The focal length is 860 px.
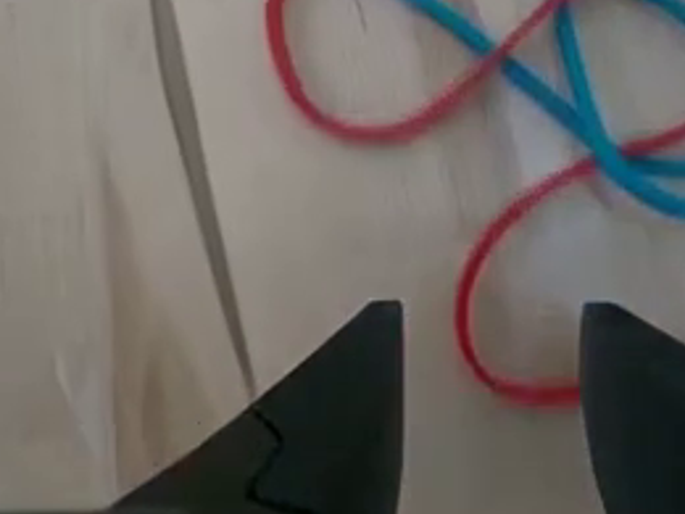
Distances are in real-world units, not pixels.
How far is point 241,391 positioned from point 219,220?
23 mm

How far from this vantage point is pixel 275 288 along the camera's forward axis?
0.12 metres

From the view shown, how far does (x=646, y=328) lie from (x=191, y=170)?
64 millimetres

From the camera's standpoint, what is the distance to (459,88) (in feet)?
0.39

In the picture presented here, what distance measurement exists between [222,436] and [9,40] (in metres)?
0.08

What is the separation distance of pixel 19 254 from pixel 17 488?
1.22 inches

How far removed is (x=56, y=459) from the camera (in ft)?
0.39

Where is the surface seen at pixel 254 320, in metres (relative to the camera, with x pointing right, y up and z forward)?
(-0.012, -0.008, 0.119)

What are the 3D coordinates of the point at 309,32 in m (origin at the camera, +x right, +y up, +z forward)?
(-0.005, 0.032, 0.121)

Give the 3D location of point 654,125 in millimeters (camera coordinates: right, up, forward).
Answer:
(44, 19, 117)

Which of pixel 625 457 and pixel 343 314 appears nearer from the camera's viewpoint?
pixel 625 457

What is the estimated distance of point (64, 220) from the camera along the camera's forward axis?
0.12 m

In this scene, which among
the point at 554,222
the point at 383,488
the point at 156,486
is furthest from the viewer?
the point at 554,222

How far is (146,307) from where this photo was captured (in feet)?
0.39

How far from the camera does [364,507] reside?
0.07 meters

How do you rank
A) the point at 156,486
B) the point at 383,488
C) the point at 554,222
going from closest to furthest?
the point at 156,486, the point at 383,488, the point at 554,222

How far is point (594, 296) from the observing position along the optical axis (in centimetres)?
11.6

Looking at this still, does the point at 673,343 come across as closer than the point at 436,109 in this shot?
Yes

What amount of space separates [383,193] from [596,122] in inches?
1.23

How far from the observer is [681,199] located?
0.11 metres

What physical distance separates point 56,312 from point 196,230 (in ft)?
0.07

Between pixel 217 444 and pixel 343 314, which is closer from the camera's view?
pixel 217 444

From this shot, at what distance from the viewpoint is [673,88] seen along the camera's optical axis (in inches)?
4.61
